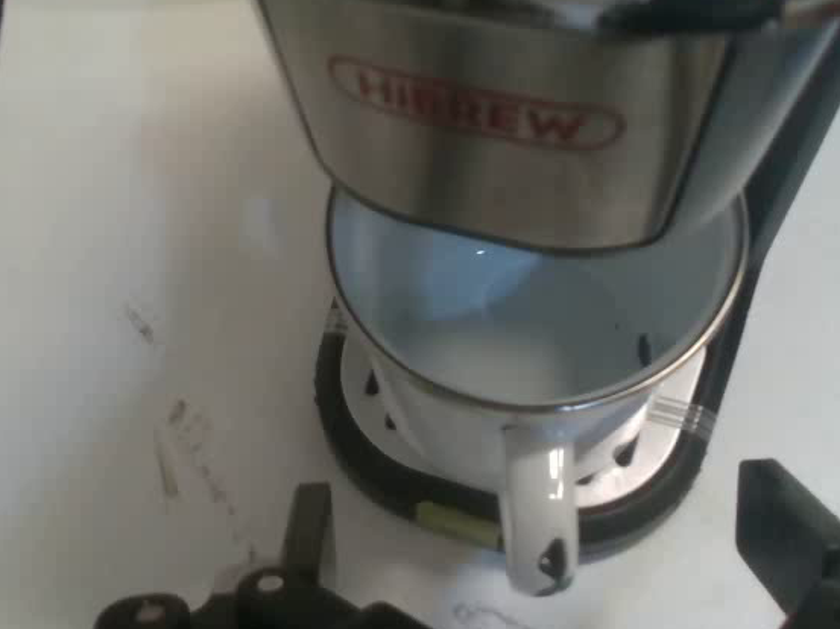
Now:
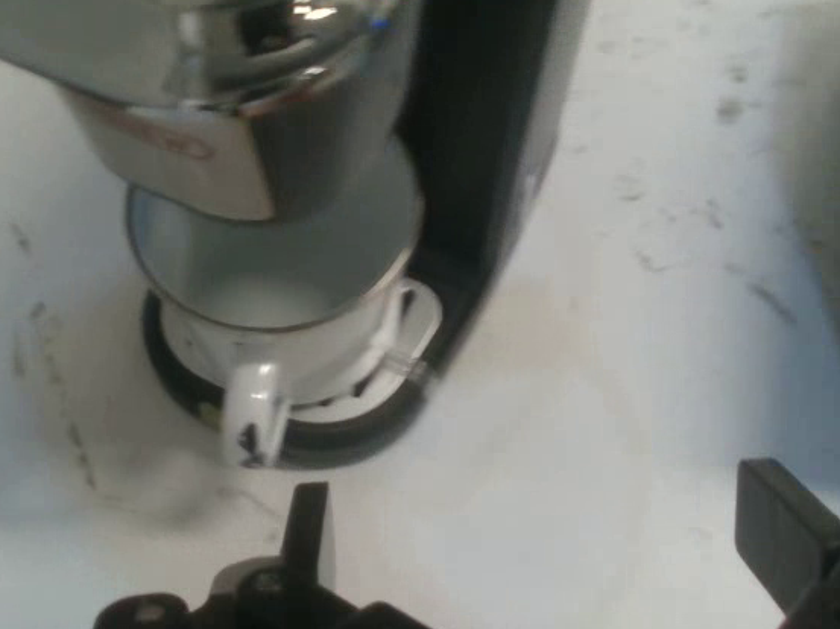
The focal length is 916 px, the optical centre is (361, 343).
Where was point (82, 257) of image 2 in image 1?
[220, 336]
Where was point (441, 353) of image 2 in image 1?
[717, 391]
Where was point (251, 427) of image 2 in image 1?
[557, 545]
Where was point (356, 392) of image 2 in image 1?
[622, 460]
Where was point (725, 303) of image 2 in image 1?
out of view
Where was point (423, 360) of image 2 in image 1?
[697, 404]
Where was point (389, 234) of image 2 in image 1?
[702, 240]
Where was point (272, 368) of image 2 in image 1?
[562, 458]
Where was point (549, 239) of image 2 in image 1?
[801, 220]
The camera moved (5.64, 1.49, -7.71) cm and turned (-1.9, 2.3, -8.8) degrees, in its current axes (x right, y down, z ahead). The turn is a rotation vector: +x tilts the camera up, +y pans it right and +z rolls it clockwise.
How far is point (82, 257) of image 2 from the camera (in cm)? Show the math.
Match in image 1: (220, 336)
Lens distortion: small
Without the rotation = (220, 336) rotated by (1.9, -2.3, 8.8) degrees = (187, 281)
Disparity in x = 187 - 82 = 105 px
Pixels from centre = 187 - 361 = -174 px
Depth = (focal length * move right - pixels from centre * move ahead) / disparity = (916 * 5.64 - (-174) * (-7.71)) / 105 = (5166.24 - 1341.54) / 105 = 3824.7 / 105 = 36.4 cm
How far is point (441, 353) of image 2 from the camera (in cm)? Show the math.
Match in image 1: (717, 391)
Lens distortion: small
Without the rotation = (717, 391) rotated by (1.9, -2.3, 8.8) degrees = (666, 410)
Disparity in x = 666 - 441 = 225 px
Pixels from centre = 666 - 361 = 305 px
Depth = (focal length * move right - pixels from centre * move ahead) / disparity = (916 * 5.64 - 305 * (-7.71)) / 225 = (5166.24 - (-2351.55)) / 225 = 7517.79 / 225 = 33.4 cm
